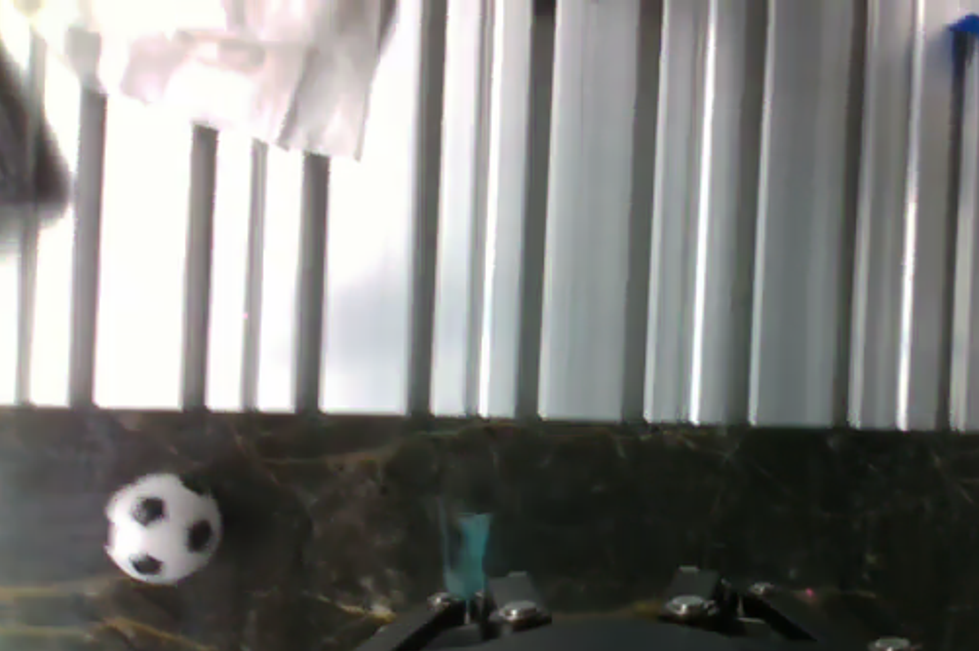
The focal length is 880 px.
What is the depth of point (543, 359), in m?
0.322
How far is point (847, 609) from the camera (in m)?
0.326
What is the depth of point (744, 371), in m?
0.325
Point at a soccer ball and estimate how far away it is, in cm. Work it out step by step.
Location: (160, 513)
Endpoints: (163, 474), (163, 583)
Span in pixels = 583 - 474 = 109 px
Real span ≈ 3.5 cm
Depth = focal length · real span / span in pixels = 880 · 3.5 / 109 = 28.3 cm
